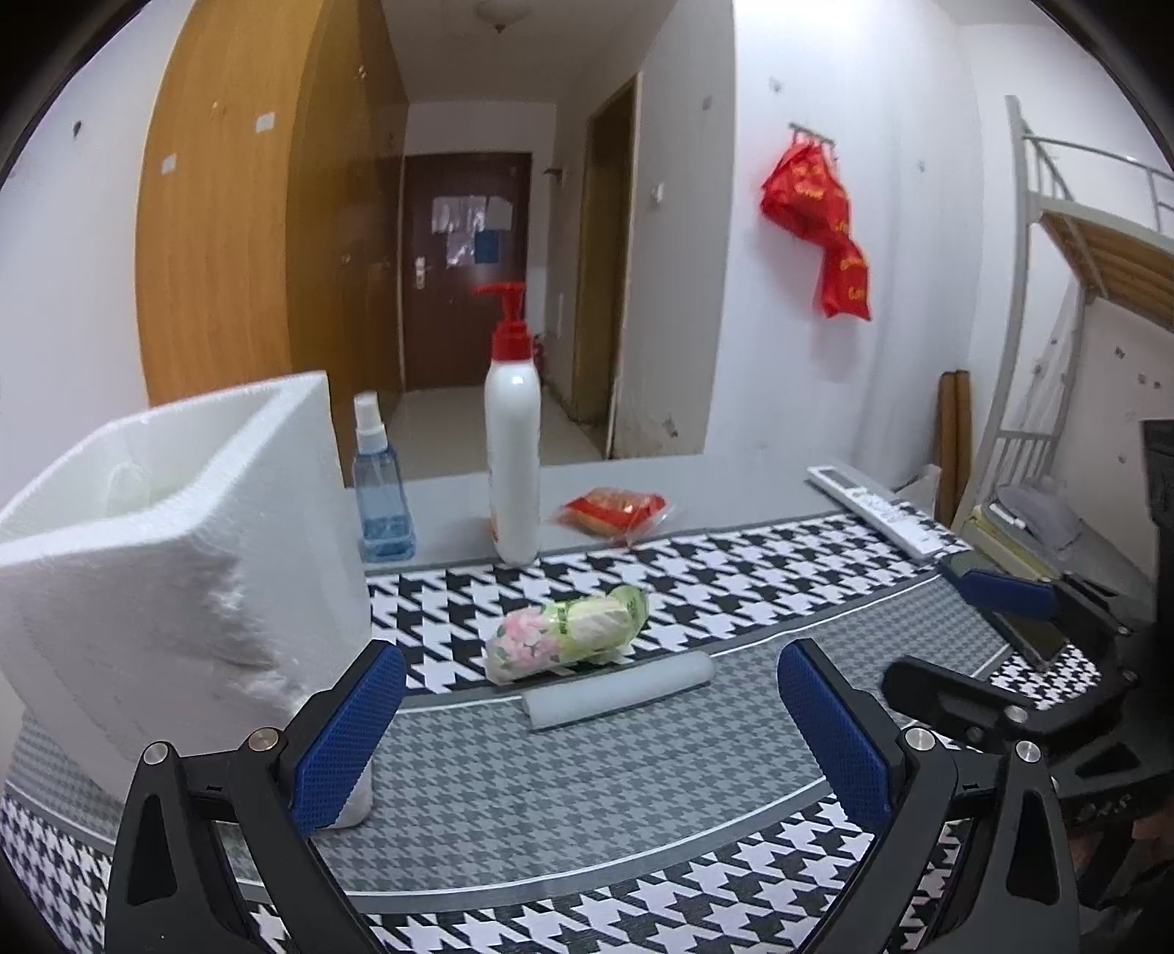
**I'm curious how long the red packet is. Report lengths in centimetres. Just the number.**
8.2

**Work out which of the blue spray bottle at <382, 500> and the red packet is closer to the camera.**
blue spray bottle

**How far does the white remote lie from the point of view of this shot? Report lengths in centimetres. Just the number.**
41.0

**Which is the far one, the pale foam roll or the white pump bottle at <511, 470>?**
white pump bottle

